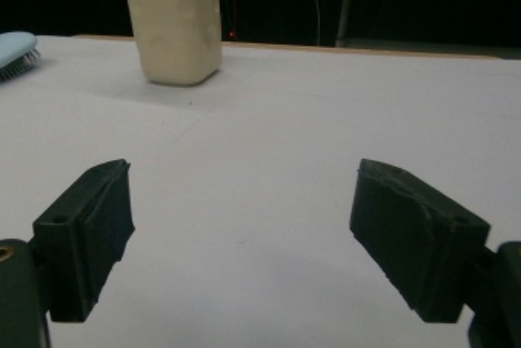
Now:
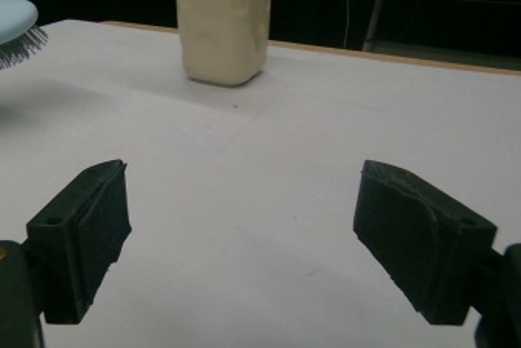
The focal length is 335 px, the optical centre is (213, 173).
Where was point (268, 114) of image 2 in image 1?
[220, 108]
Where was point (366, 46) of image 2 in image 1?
[338, 44]
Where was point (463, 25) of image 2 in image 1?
[428, 18]
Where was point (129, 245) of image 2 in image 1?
hidden
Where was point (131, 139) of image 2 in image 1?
[89, 139]
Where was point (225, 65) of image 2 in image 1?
[179, 66]
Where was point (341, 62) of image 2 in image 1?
[296, 57]
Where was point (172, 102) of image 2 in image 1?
[132, 104]
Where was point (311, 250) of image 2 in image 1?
[245, 222]
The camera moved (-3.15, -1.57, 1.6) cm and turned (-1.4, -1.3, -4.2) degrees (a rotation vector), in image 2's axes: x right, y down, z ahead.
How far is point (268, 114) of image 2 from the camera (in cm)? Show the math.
In image 1: (220, 108)
Lens distortion: small
With the camera's turn undone = (220, 108) rotated by (1.4, 1.3, 4.2) degrees = (233, 100)
Shift in x = 233 - 268 = -35 px
Pixels from centre = 233 - 213 = 20 px
Depth = (focal length · move right - pixels from centre · move ahead) / shift = (335 · (-3.15) - 20 · 1.6) / (-35) = (-1055.25 - 32) / (-35) = -1087.25 / (-35) = 31.1 cm
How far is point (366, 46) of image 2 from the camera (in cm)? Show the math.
In image 1: (338, 44)
Lens distortion: small
With the camera's turn undone = (338, 44) rotated by (1.4, 1.3, 4.2) degrees = (358, 43)
Shift in x = 358 - 366 = -8 px, too small to triangulate
Depth ≈ 147.6 cm
